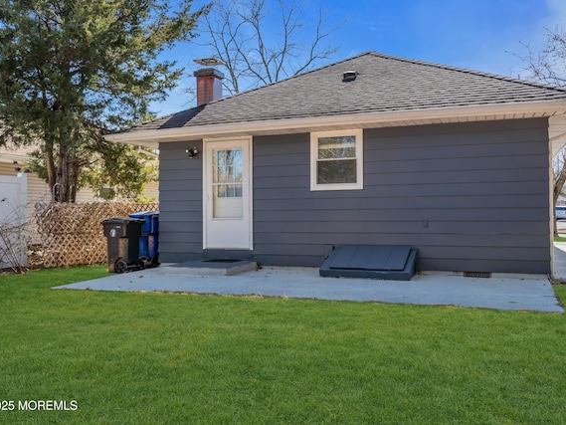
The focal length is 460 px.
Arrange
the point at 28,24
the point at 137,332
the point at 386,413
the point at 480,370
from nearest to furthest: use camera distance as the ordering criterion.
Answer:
the point at 386,413 → the point at 480,370 → the point at 137,332 → the point at 28,24

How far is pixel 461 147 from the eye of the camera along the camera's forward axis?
6634 mm

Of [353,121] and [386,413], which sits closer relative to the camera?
[386,413]

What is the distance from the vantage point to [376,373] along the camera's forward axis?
2.66m

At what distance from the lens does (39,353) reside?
3169 millimetres

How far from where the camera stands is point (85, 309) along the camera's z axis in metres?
4.65

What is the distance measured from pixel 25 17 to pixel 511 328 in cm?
1070

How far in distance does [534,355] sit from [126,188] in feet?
41.0

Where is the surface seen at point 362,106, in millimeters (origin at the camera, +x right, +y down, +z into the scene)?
(1203, -1606, 6960)

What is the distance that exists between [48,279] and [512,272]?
6867mm

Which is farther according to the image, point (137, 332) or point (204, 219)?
point (204, 219)

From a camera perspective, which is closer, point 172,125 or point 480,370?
point 480,370

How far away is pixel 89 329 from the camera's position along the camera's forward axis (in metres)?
3.80

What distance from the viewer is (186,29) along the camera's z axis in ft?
42.5

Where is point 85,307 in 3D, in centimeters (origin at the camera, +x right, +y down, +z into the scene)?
(-200, 96, 475)

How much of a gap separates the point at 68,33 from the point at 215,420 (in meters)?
10.0

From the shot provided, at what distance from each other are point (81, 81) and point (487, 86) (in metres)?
8.85

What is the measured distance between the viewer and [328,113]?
22.8ft

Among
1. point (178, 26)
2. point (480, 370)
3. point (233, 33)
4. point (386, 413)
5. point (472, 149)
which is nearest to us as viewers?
point (386, 413)

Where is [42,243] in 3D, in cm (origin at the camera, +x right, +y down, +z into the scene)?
(-455, 58, 892)

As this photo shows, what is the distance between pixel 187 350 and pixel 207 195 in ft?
17.1

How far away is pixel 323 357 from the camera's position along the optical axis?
2.96 metres

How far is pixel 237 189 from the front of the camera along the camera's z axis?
26.6ft
